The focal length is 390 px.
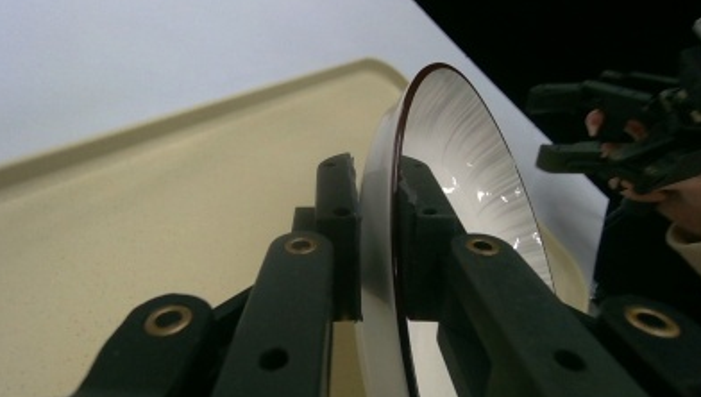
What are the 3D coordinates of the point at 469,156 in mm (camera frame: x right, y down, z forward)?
(63, -22, 207)

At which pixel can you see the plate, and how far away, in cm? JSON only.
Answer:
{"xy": [465, 163], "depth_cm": 20.7}

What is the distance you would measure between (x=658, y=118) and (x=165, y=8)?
36.4 centimetres

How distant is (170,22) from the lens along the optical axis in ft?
0.82

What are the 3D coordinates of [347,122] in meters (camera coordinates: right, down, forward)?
(-0.002, -0.056, 0.287)

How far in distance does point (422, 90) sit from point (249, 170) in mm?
104

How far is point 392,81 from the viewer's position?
0.35 metres

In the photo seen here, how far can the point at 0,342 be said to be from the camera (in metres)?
0.12

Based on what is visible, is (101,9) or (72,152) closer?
(72,152)

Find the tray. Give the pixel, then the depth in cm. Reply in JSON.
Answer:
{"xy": [145, 219], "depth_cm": 17.0}

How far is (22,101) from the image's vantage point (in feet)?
0.56

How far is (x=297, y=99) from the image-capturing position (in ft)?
0.89

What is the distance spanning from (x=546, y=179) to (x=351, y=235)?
0.40 metres

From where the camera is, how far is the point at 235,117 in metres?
0.23

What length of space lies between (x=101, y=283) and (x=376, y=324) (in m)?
0.12

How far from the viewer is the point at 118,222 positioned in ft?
0.53

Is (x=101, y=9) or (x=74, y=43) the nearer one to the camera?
(x=74, y=43)

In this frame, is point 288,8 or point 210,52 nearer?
point 210,52

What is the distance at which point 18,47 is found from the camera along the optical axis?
0.18 meters
